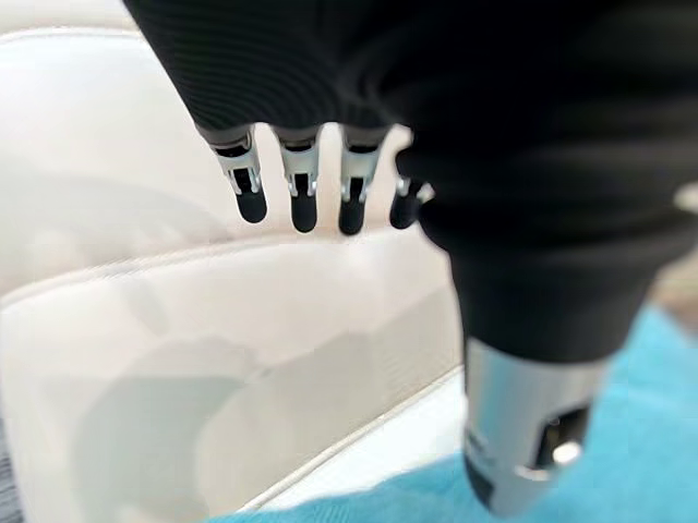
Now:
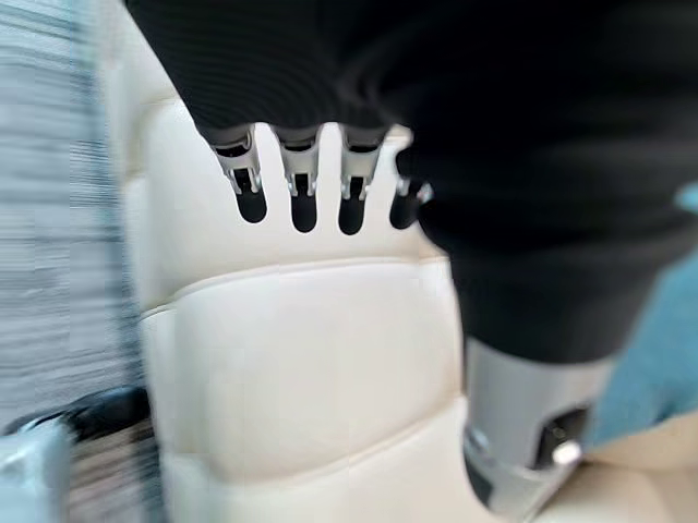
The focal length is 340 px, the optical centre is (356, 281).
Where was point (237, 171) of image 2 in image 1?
on the gripper
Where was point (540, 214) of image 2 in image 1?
on the gripper
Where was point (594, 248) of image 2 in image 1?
on the gripper
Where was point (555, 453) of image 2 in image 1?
on the gripper
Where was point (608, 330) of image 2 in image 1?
on the gripper
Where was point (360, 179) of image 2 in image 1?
on the gripper
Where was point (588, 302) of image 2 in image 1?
on the gripper
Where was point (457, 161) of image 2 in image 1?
on the gripper
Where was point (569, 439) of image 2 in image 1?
on the gripper
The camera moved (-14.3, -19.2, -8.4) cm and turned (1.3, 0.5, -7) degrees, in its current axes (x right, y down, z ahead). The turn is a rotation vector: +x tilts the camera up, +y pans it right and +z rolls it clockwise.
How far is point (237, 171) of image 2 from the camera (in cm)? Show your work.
Match in image 1: it moves with the camera, so can't triangulate
Depth by eye ~ 13.2 cm
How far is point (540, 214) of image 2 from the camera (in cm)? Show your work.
Match in image 1: it moves with the camera, so can't triangulate
Depth by eye ~ 5.1 cm
